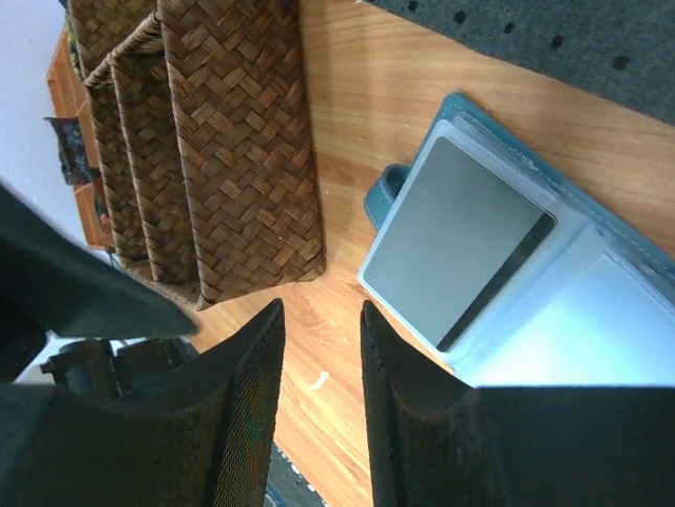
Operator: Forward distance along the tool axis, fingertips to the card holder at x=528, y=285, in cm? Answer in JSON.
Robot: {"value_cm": 1.5}
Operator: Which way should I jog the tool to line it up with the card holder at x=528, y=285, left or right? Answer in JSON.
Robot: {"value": "right"}
